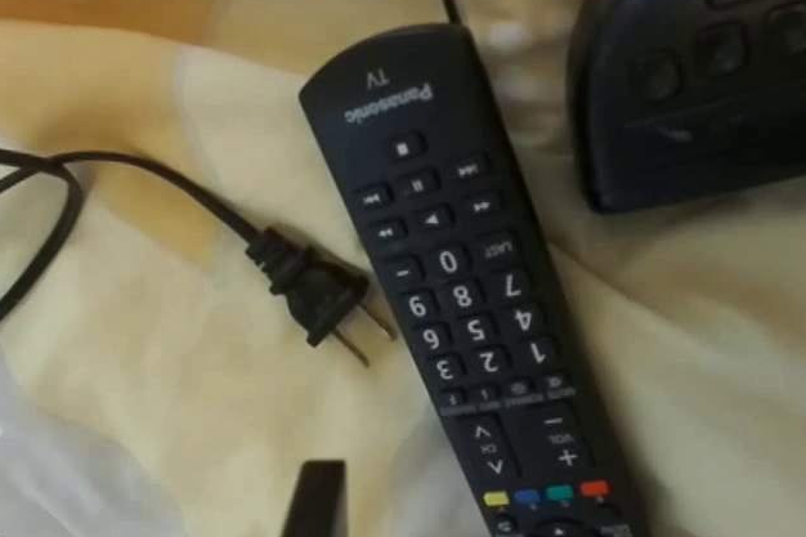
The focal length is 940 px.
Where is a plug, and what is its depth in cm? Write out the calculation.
Location: (319, 283)
Endpoints: (291, 315), (353, 270)
Apparent span = sqrt((353 - 291)^2 + (315 - 270)^2) = 77 px
Actual span: about 2.3 cm
Depth = focal length * actual span / apparent span = 940 * 2.3 / 77 = 28.1 cm
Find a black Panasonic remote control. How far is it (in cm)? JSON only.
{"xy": [399, 99], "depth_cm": 23.6}
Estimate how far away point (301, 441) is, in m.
0.31
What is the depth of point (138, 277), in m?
0.30
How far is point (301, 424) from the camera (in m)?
0.31
